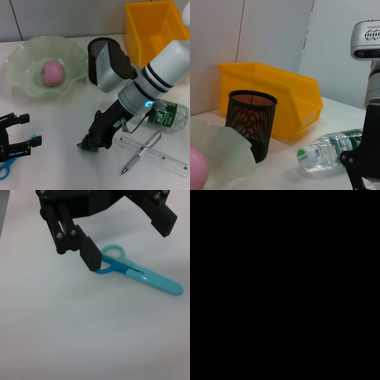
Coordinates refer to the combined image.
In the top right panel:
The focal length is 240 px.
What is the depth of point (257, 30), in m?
0.65
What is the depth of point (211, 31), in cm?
50.7
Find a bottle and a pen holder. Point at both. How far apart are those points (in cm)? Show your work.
Bottle: pixel (329, 147), depth ≈ 41.4 cm
Pen holder: pixel (251, 118), depth ≈ 37.7 cm
Difference in the image plane ≈ 13.9 cm
Depth difference = 41.4 - 37.7 = 3.7 cm
Straight-line distance = √(difference in the image plane² + depth difference²) = √(13.9² + 3.7²) = 14.4 cm
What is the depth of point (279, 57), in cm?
80.8
